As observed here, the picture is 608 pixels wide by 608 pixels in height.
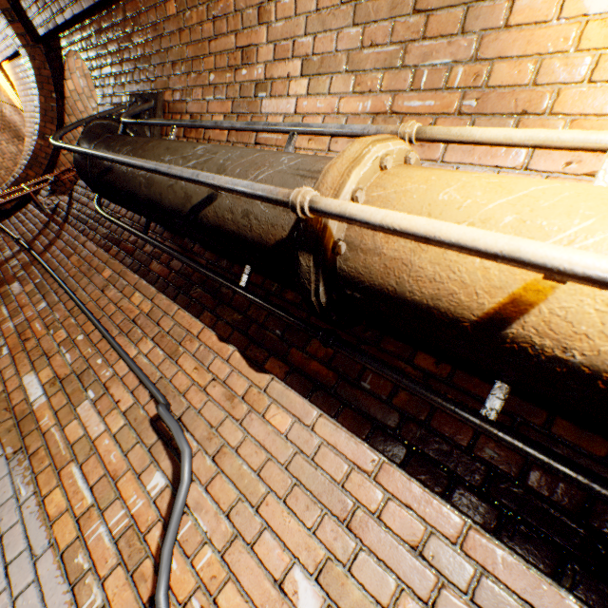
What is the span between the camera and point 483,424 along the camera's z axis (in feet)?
2.48

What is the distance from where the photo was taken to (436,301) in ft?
2.20

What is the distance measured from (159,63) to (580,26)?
2.97 m

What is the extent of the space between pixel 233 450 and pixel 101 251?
252cm

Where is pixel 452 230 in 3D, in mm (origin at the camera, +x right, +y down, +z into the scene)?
(249, -123, 509)

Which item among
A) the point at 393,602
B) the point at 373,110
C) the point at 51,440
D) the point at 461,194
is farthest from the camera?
the point at 51,440

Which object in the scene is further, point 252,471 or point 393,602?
point 252,471

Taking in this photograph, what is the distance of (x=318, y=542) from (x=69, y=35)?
564 centimetres

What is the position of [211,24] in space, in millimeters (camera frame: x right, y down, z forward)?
(-639, -1929, 2096)

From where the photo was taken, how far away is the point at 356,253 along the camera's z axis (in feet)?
2.55

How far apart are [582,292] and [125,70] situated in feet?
13.6

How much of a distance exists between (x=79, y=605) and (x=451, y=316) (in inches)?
65.6

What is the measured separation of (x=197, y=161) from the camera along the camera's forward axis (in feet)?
4.13

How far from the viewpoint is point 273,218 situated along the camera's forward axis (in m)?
0.95

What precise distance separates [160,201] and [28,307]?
222cm

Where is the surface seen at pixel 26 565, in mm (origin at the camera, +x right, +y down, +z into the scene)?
(-1156, 1089, 1265)

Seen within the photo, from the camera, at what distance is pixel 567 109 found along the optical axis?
3.41ft

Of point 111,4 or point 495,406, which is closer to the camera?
point 495,406

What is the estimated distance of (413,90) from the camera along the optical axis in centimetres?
135

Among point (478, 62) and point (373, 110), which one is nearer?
point (478, 62)

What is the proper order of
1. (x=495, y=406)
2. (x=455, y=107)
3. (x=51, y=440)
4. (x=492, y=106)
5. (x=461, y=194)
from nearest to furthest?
(x=461, y=194)
(x=495, y=406)
(x=492, y=106)
(x=455, y=107)
(x=51, y=440)

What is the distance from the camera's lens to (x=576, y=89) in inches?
40.1

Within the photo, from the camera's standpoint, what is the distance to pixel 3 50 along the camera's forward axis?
544 cm
